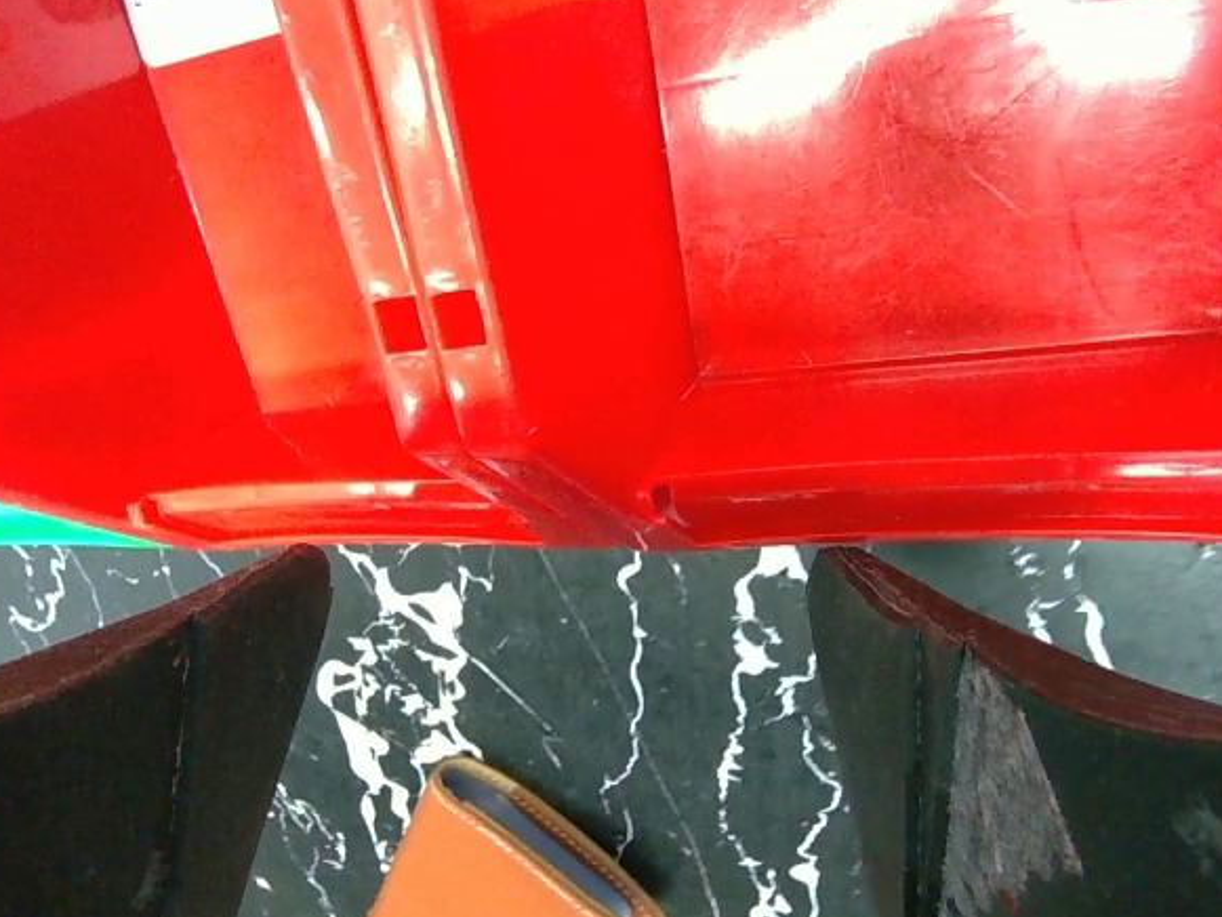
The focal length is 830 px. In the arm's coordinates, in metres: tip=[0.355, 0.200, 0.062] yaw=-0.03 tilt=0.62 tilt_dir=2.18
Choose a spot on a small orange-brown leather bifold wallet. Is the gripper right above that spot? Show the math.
Small orange-brown leather bifold wallet: pixel (495, 882)
Going straight down, the gripper lands at: (643, 479)
Error right in the image ≈ -0.037 m
Error up in the image ≈ -0.128 m
Image right, in the arm's axes = (cos(yaw), sin(yaw)) = (cos(-0.03), sin(-0.03)) = (1.000, -0.030)
Image up, in the arm's axes = (-sin(yaw), cos(yaw)) = (0.030, 1.000)
Move = error right × image right + error up × image up = -0.037 × (1.000, -0.030) + (-0.128) × (0.030, 1.000) = (-0.041, -0.127) m
Goal = tip + move = (0.355, 0.200) + (-0.041, -0.127) = (0.314, 0.073) m
Distance to move = √((-0.041)² + (-0.127)²) = 0.133 m
Lined up (within 0.02 m)? 0.133 ≥ 0.02, so no
